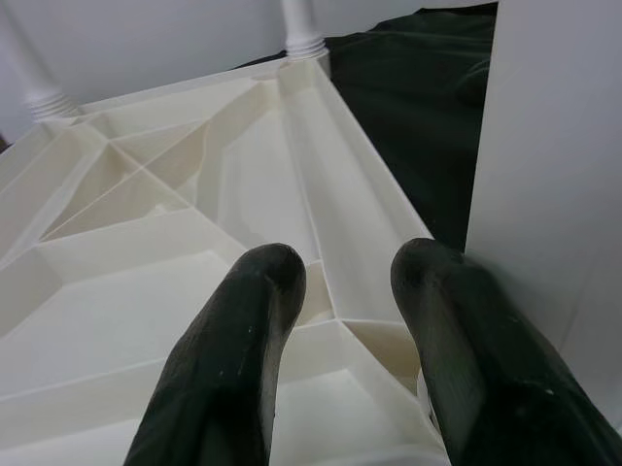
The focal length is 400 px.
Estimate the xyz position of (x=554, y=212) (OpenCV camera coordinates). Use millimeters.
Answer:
(42, -3, 69)

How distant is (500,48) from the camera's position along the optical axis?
0.067 m

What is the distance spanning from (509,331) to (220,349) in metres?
0.044

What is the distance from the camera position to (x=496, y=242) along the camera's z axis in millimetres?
82

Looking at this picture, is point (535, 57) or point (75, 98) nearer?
point (535, 57)

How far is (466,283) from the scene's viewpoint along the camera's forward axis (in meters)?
0.070

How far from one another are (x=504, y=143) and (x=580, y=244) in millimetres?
22

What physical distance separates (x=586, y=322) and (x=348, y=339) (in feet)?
0.233

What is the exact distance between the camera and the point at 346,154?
27.6cm

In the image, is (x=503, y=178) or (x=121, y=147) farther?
(x=121, y=147)

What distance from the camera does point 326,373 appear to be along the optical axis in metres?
0.138

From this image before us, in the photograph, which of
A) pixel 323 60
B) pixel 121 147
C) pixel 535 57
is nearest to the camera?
pixel 535 57

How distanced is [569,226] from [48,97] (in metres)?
0.558

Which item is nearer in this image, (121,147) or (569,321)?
(569,321)

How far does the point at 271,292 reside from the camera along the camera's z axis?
7.3cm

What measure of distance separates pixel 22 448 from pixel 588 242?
0.579 ft

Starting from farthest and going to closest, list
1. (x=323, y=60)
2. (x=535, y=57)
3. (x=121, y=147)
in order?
(x=323, y=60)
(x=121, y=147)
(x=535, y=57)

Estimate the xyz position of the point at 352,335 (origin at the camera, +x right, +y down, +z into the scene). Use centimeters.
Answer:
(1.3, 3.4, 12.9)

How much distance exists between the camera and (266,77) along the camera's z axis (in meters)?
0.390

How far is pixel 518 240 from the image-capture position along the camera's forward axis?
7.8cm

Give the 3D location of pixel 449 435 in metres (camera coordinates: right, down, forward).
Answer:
(0.024, 0.036, 0.070)

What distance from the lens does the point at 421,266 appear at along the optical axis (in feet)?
0.273
